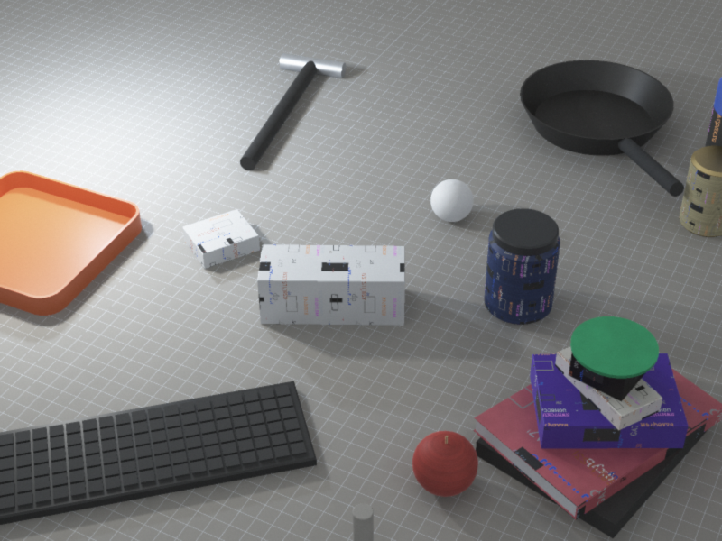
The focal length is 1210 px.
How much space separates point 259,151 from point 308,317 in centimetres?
38.3

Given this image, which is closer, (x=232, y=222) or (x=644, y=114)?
(x=232, y=222)

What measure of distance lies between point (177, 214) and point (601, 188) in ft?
2.05

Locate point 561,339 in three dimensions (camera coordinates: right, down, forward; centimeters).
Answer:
(25.5, 8.8, 153.3)

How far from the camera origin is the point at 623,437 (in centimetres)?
131.6

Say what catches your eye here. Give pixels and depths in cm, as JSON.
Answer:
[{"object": "jar", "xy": [522, 266], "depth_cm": 148.7}, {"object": "keyboard", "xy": [152, 451], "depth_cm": 137.1}, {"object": "box", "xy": [332, 285], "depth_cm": 151.4}, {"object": "hammer", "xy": [289, 100], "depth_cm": 193.9}]

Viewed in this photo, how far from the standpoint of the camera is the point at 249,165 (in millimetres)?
1820

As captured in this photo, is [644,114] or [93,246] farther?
[644,114]

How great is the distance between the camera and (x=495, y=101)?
197.9cm

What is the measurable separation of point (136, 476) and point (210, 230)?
43.9 centimetres

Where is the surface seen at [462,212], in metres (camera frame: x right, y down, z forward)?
(0.143, -0.082, 1.694)

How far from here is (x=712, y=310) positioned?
1.57 m

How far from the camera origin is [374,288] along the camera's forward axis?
151.6 centimetres

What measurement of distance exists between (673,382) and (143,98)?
3.410 ft

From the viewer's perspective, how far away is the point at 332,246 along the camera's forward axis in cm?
156.4

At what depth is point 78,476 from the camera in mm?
1339

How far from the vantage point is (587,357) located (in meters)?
1.29

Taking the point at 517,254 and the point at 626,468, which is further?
the point at 517,254
